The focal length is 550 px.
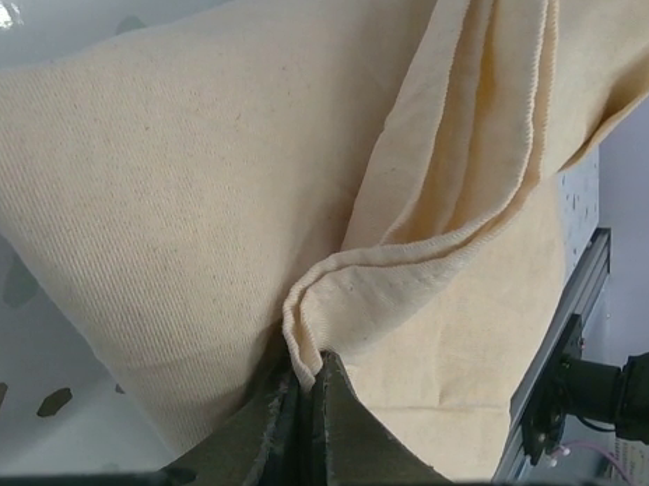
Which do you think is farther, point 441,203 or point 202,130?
point 441,203

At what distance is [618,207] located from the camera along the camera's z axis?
754mm

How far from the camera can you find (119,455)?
17.3cm

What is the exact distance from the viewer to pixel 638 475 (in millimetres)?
927

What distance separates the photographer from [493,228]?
15.5cm

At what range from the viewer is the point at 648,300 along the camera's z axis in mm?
790

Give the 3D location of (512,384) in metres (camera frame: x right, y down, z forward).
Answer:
(0.092, 0.070, 0.261)

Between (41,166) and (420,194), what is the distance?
3.71 inches

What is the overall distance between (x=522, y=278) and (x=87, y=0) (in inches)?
8.60

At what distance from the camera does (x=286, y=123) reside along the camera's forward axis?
140 mm

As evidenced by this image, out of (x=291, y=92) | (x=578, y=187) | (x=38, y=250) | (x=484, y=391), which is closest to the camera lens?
(x=38, y=250)

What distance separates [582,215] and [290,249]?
61.6 cm

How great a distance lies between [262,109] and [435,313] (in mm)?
127

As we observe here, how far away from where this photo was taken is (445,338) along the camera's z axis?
0.760ft

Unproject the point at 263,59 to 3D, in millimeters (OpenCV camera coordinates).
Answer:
(-15, -46, 139)

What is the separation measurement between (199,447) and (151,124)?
0.216 feet

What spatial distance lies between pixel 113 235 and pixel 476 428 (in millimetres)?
194

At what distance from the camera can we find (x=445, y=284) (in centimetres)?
15.1

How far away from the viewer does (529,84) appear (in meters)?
0.146

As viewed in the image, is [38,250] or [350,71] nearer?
[38,250]

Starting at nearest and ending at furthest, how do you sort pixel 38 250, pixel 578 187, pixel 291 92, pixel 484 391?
pixel 38 250
pixel 291 92
pixel 484 391
pixel 578 187

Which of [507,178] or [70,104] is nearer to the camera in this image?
[70,104]

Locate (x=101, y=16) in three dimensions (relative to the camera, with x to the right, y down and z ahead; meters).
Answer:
(-0.063, -0.064, 0.158)
